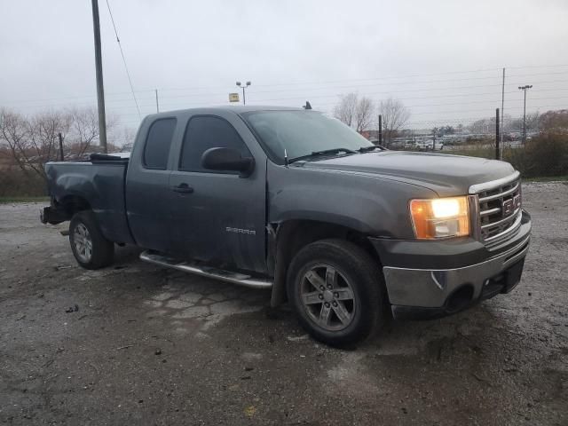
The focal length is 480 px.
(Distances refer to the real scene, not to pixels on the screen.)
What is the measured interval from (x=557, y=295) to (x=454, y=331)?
133cm

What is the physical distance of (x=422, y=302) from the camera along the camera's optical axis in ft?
10.3

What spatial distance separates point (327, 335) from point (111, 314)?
7.13 ft

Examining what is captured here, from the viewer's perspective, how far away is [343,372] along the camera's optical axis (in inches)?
130

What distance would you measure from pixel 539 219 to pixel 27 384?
7568 millimetres

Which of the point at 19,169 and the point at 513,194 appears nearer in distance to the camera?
the point at 513,194

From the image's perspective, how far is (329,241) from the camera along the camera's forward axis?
3.56 metres

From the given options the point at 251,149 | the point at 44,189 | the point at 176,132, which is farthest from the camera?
the point at 44,189

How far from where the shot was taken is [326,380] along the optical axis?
321 cm

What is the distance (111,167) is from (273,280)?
8.54 feet

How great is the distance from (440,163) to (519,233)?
2.67ft

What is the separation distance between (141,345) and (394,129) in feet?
41.8

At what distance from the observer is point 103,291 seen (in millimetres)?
5285

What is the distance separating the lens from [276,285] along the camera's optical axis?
12.9ft

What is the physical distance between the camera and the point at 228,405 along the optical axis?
2969mm

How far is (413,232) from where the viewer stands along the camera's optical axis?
3127 millimetres

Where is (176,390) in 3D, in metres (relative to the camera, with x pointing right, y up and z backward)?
(-0.70, -1.15, -3.16)

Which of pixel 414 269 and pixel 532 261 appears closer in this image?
pixel 414 269

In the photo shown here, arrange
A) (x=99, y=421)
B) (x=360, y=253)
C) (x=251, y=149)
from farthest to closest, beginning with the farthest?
1. (x=251, y=149)
2. (x=360, y=253)
3. (x=99, y=421)

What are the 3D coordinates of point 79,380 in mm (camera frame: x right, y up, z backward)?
(-1407, -1151, -3336)

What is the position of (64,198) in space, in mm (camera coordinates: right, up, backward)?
(-2808, 187, -6199)

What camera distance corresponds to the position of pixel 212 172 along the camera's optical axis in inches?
172
